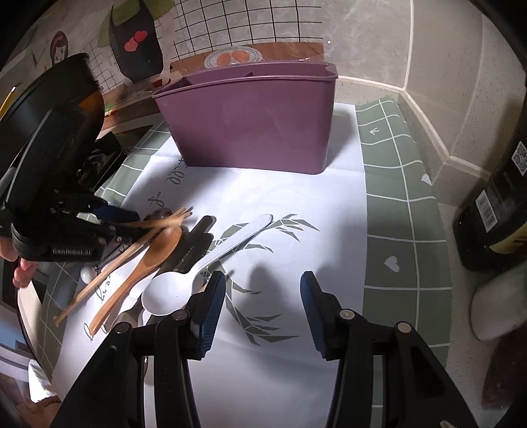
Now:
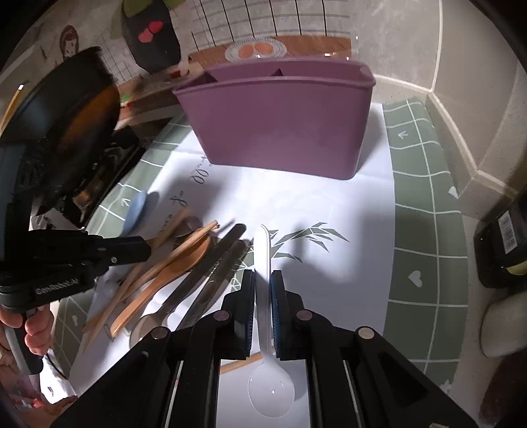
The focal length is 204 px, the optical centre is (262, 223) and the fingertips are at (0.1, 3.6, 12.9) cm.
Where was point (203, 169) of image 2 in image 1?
[180, 170]
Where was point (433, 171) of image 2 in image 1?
[405, 162]
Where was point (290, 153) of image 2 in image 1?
[261, 150]
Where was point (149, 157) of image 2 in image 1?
[130, 162]
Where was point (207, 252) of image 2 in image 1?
[178, 246]
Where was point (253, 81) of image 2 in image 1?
[224, 82]
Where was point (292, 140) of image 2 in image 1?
[262, 137]
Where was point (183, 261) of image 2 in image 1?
[157, 256]
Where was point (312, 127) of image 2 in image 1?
[280, 123]
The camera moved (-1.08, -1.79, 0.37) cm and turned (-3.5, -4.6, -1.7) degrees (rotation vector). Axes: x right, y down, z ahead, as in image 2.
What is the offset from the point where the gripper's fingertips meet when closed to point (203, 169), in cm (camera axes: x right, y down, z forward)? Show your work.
Same point in image 1: (180, 170)
Lens distortion: too large to triangulate
Estimated depth ≈ 24.3 cm
Right of the camera ≈ -7.5 cm
Down from the camera ≈ -6.9 cm
From the fingertips = (right, down, depth) - fingertips = (-7.5, -6.9, 24.3) - (0.1, 3.6, 12.9) = (-7.6, -10.5, 11.4) cm
Is that point where the fingertips would close? no
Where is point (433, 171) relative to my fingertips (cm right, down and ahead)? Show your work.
Same point in image 1: (405, 162)
Lens distortion: large, but it mostly cancels out here
Corrected for the turn = (405, 162) rotated by (3.5, 4.6, 1.7) degrees = (436, 149)
Parallax in y = 149 - 171 = -22 px
Pixels from centre = 149 - 223 = -74 px
Depth = (focal length × move down - pixels from centre × move ahead) / parallax = (204 × (-1.79) - (-74) × 0.37) / (-22) = (-365.16 - (-27.38)) / (-22) = -337.78 / (-22) = 15.4 cm
Right of the camera ≈ 18.1 cm
Down from the camera ≈ -5.6 cm
From the fingertips = (right, down, depth) - fingertips = (18.1, -5.6, 15.4) - (0.1, 3.6, 12.9) = (18.0, -9.2, 2.5) cm
Is that point where the fingertips would close? no
